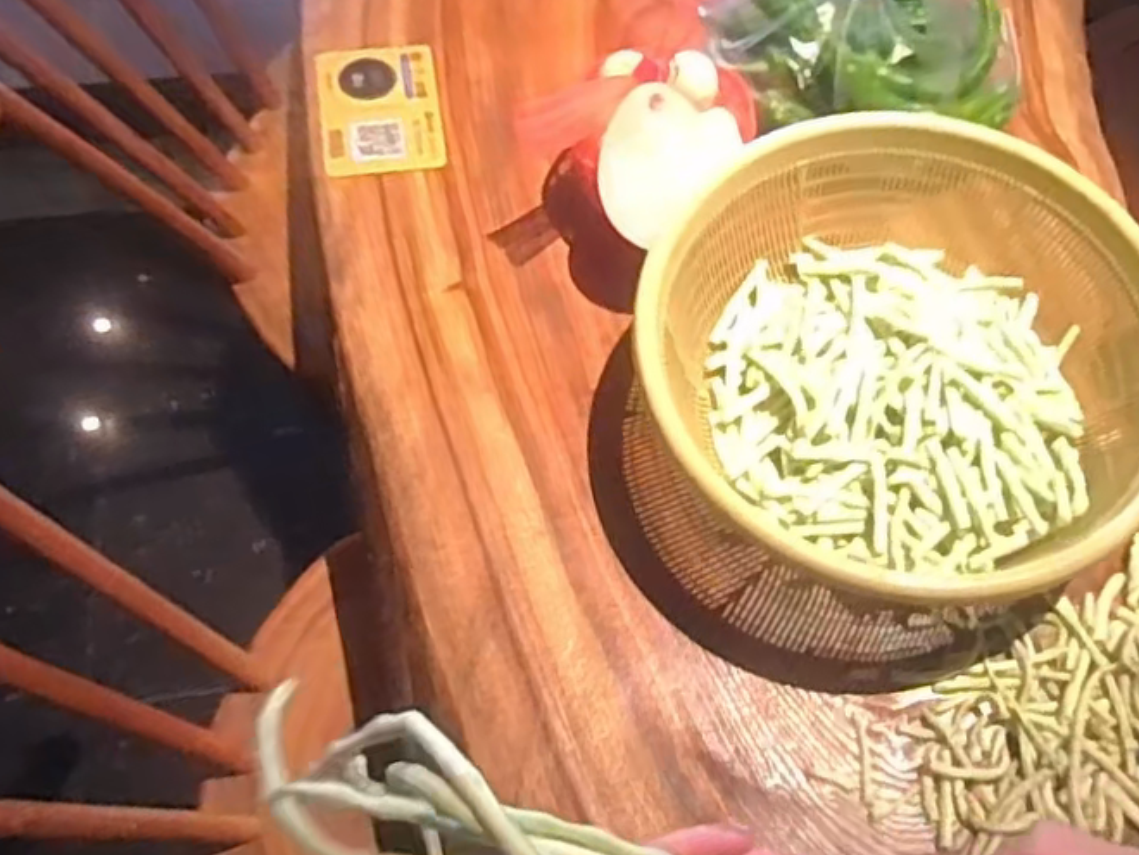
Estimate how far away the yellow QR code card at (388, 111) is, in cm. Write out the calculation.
Endpoints: (374, 48), (386, 174)
Actual size ≈ 9.6 cm
Size in the image = √((386 - 374)² + (174 - 48)²) = 127 px
Focal length ≈ 960 px
Depth = focal length × actual size / size in the image = 960 × 9.6 / 127 = 72.6 cm
